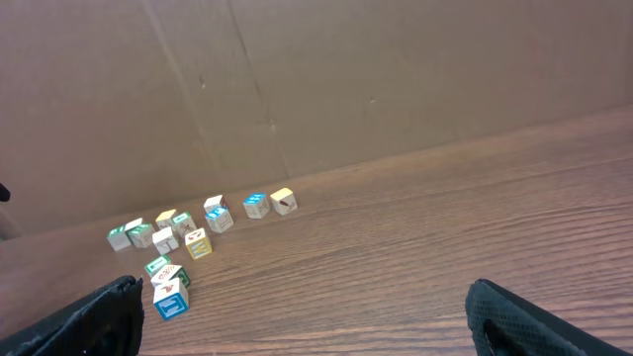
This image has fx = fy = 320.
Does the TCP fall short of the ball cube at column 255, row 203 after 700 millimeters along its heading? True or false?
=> False.
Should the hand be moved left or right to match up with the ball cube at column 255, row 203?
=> Left.
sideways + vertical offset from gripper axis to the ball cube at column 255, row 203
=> Left by 98 millimeters, then down by 187 millimeters.
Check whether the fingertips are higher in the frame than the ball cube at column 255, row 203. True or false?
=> False.
